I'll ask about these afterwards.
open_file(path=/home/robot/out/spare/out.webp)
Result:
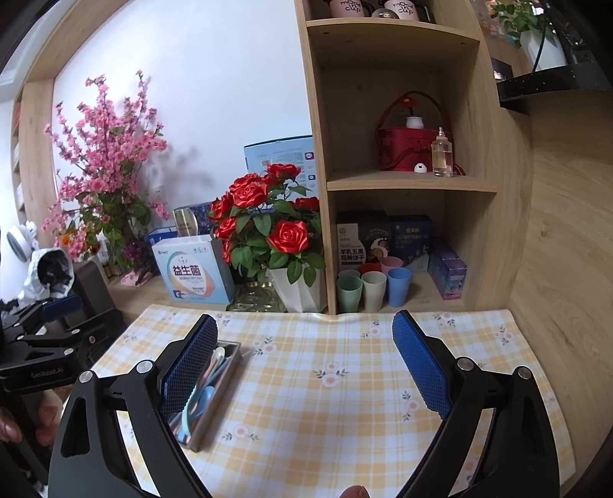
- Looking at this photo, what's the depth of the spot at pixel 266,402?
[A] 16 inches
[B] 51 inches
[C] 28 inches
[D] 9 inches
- [A]
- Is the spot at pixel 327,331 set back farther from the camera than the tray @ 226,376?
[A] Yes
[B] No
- [A]
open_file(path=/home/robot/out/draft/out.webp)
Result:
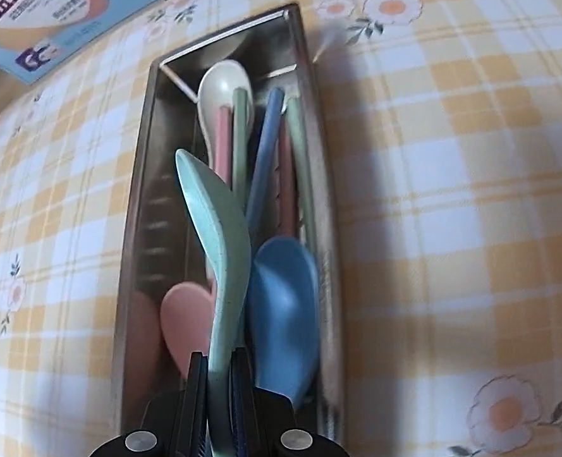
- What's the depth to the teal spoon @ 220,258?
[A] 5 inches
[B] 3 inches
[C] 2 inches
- [A]
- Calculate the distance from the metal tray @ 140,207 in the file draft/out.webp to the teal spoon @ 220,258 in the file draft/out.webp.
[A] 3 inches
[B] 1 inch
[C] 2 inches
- [A]
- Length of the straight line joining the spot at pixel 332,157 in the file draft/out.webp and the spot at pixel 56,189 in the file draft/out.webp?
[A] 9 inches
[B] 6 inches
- [A]
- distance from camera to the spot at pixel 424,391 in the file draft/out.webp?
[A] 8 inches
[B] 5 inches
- [B]
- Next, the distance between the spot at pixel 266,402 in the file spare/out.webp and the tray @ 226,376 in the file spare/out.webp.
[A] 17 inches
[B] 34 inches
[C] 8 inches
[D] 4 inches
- [D]
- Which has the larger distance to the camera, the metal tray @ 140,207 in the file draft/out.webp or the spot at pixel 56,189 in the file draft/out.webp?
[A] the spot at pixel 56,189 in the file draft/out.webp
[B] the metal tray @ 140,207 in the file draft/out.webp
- [A]
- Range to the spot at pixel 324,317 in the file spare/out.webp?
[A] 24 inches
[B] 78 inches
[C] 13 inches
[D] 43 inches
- [A]
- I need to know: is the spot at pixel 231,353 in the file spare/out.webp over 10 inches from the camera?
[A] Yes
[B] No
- [A]
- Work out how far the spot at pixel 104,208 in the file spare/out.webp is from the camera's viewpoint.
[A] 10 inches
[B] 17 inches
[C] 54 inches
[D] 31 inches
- [D]
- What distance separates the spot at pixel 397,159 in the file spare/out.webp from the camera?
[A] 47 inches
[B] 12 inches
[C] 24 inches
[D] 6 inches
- [C]
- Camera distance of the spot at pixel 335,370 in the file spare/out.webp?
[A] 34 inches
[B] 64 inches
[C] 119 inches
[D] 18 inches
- [D]
